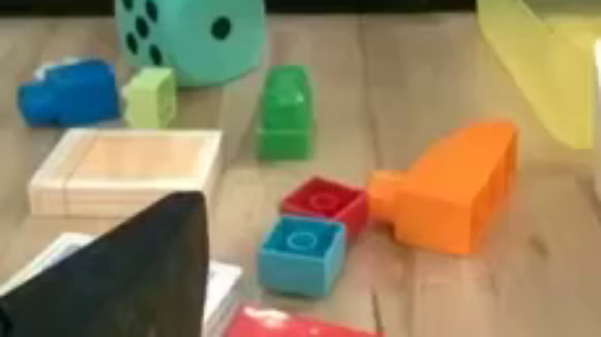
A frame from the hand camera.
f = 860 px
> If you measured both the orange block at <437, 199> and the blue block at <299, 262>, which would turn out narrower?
the blue block
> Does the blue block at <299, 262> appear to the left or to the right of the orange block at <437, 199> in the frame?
left
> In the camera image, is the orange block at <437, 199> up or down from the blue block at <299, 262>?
up
